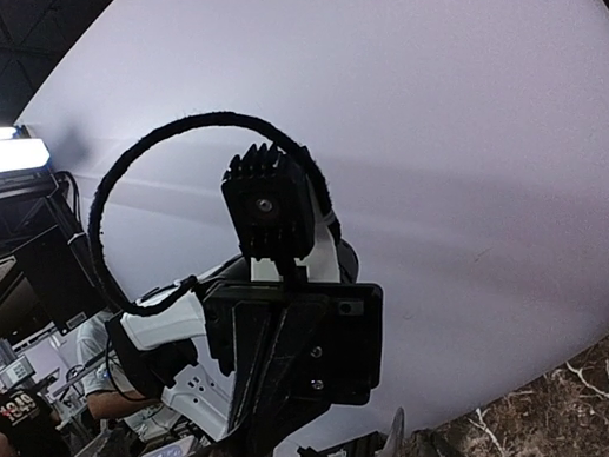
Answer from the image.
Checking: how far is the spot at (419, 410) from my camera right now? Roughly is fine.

About 64 cm.

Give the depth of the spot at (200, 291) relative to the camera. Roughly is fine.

Depth: 35 cm.

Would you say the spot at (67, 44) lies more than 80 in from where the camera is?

yes

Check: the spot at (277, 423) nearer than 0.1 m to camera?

no

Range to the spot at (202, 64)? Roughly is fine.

It's roughly 59 cm from the lens.

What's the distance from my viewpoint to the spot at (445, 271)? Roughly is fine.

Approximately 59 cm.

